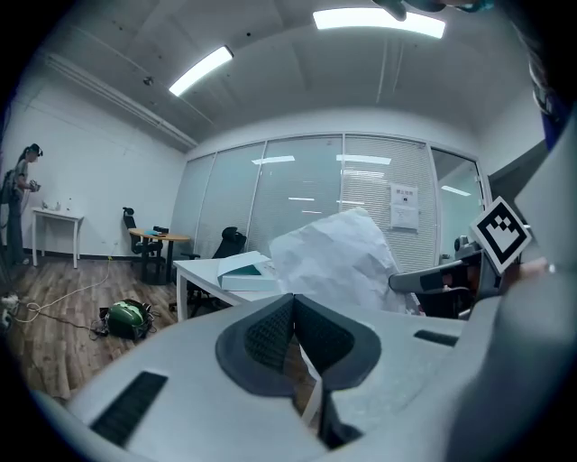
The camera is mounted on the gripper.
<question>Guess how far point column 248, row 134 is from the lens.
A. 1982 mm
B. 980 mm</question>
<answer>A.</answer>
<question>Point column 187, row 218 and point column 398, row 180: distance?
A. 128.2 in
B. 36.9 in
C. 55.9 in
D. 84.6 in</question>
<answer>A.</answer>
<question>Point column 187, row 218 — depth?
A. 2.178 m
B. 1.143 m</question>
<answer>A.</answer>
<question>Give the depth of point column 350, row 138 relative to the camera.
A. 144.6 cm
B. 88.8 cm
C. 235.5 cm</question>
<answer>A.</answer>
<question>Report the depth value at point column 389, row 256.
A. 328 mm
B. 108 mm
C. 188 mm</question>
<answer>C.</answer>
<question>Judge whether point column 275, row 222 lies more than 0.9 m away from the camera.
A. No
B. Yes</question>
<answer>B.</answer>
